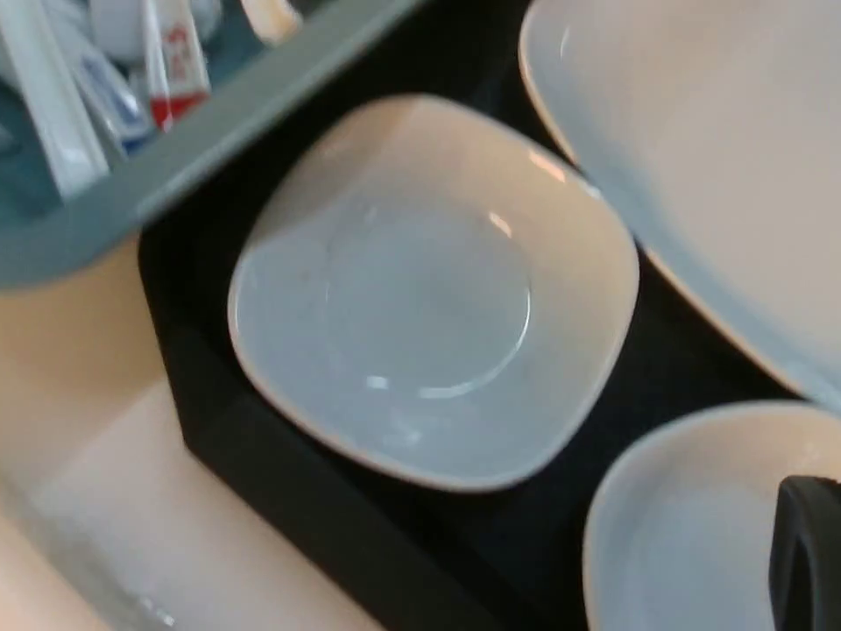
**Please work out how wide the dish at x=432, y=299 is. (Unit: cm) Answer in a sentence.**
In reality, the dish at x=432, y=299 is 12.6 centimeters wide.

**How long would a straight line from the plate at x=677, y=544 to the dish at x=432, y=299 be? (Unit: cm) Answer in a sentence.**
The distance separating the plate at x=677, y=544 and the dish at x=432, y=299 is roughly 12.8 centimeters.

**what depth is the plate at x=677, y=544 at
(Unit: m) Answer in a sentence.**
The range from the camera to the plate at x=677, y=544 is 0.295 meters.

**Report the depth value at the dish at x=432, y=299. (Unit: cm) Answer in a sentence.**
Along the camera's viewing axis, the dish at x=432, y=299 is 28.1 centimeters out.

